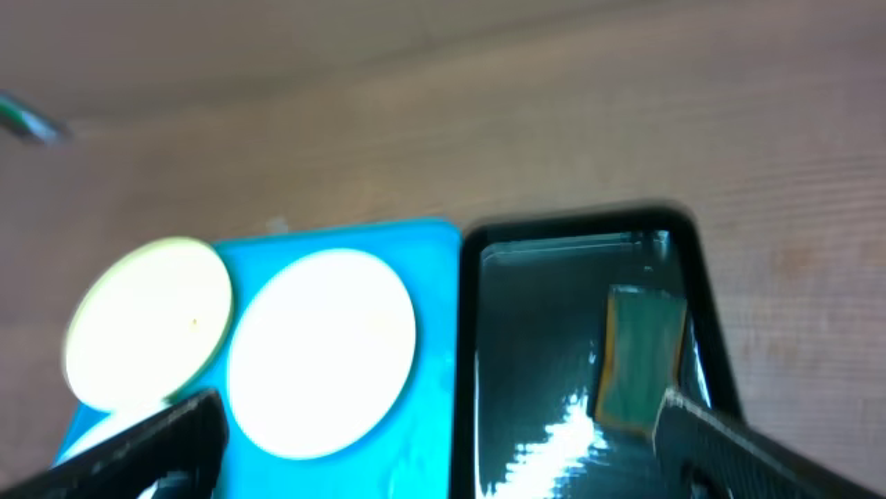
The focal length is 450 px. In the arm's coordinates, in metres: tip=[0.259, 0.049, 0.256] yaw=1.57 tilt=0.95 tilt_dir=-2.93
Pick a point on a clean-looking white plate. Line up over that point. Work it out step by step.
Clean-looking white plate: pixel (324, 334)
Where the gripper would land: (543, 467)
Gap right in the image ≈ -0.190 m
Gap up in the image ≈ 0.112 m
Image right, in the arm's axes = (cos(yaw), sin(yaw)) = (cos(1.57), sin(1.57)) = (0.001, 1.000)
Image up, in the arm's axes = (-sin(yaw), cos(yaw)) = (-1.000, 0.001)
Move = gap right × image right + gap up × image up = -0.190 × (0.001, 1.000) + 0.112 × (-1.000, 0.001) = (-0.112, -0.190) m
Goal = tip + move = (0.259, 0.049) + (-0.112, -0.190) = (0.147, -0.141) m
Length of the move = √((-0.112)² + (-0.190)²) = 0.221 m
Already lined up (within 0.02 m)? 0.221 ≥ 0.02, so no
